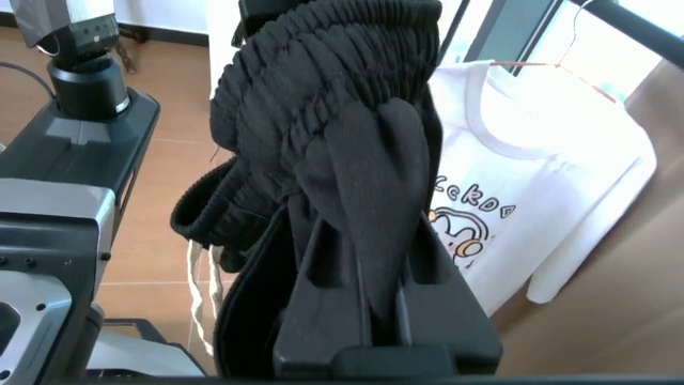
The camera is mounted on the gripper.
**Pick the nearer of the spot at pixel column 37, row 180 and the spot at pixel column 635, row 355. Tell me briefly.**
The spot at pixel column 37, row 180 is closer to the camera.

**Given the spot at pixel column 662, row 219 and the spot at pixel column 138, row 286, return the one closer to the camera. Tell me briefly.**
The spot at pixel column 662, row 219.

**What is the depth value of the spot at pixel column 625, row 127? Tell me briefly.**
That's 19.5 inches.

